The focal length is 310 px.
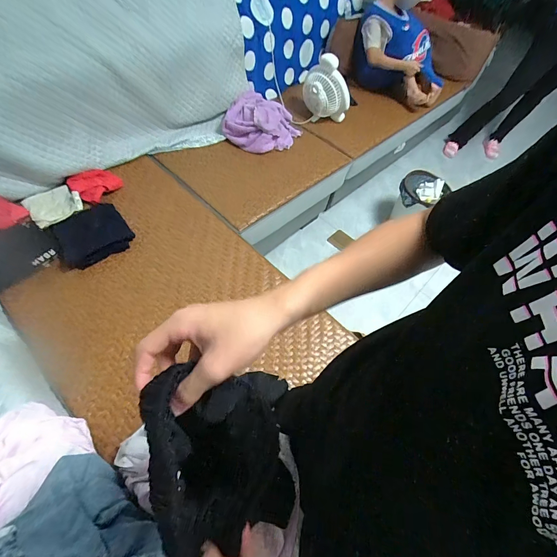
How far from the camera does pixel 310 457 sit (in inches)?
20.98

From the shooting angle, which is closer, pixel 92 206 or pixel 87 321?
pixel 87 321

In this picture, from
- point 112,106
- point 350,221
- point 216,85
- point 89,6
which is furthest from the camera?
point 350,221

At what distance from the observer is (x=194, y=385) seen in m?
0.242

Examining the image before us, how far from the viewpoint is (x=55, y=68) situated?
37.65 inches

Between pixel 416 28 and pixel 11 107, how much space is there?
2.007m

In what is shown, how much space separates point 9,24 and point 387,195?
6.271ft

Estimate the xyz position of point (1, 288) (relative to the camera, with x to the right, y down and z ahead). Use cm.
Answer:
(-80.2, 2.9, 91.0)

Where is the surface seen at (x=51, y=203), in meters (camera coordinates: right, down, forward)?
(-0.789, -0.260, 1.092)

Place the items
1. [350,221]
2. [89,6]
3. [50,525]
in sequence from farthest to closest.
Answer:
1. [350,221]
2. [89,6]
3. [50,525]

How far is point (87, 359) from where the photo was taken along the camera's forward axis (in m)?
0.838

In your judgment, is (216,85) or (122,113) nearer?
(122,113)

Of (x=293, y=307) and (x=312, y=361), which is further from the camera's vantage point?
(x=312, y=361)

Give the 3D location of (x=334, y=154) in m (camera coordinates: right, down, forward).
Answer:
(0.261, -0.583, 1.472)

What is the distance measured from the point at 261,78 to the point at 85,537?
167.9 cm

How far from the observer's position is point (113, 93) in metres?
1.118

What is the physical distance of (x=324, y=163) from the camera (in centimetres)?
140.3

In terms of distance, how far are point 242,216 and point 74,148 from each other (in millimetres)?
624

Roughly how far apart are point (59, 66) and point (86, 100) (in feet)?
0.382

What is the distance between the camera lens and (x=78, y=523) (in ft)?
1.648

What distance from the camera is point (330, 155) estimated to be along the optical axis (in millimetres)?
1469

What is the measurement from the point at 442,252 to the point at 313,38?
5.842ft

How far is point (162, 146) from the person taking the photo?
4.316 feet
